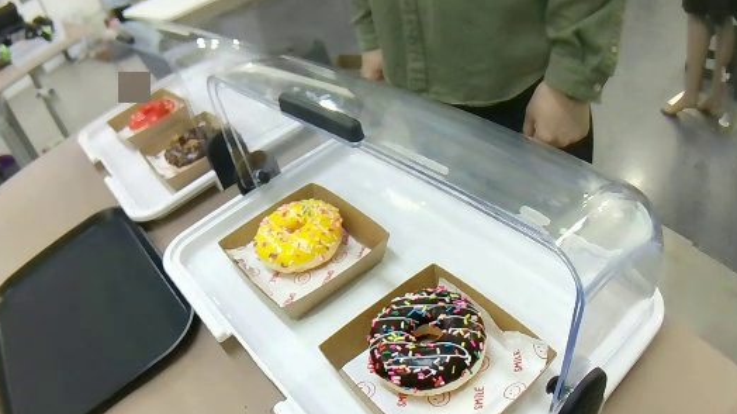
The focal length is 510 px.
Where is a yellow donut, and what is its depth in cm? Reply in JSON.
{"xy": [301, 234], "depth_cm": 50.5}
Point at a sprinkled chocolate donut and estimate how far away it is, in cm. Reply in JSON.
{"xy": [435, 314], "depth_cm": 39.4}
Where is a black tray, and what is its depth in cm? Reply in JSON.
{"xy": [92, 311], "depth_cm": 56.9}
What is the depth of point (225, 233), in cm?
58.6
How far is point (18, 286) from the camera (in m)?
0.649
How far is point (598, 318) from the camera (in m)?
0.276
